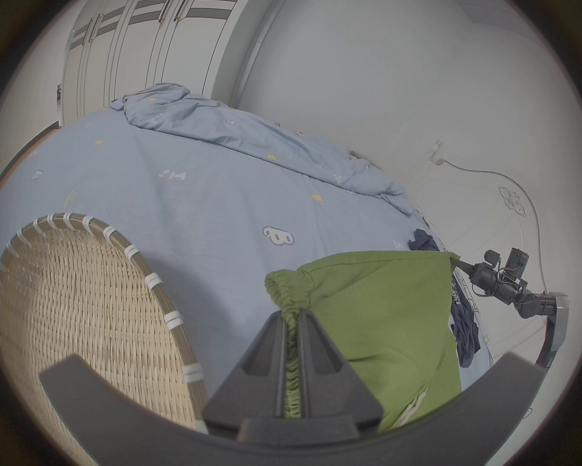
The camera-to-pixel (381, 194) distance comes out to 27.9 inches.
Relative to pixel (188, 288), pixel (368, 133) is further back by 44.2 inches.
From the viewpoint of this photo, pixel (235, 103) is 39.9 inches away.
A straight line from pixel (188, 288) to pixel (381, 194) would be 33.0 inches long.
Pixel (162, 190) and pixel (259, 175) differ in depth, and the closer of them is pixel (162, 190).
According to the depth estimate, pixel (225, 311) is 5.8 inches from the camera.
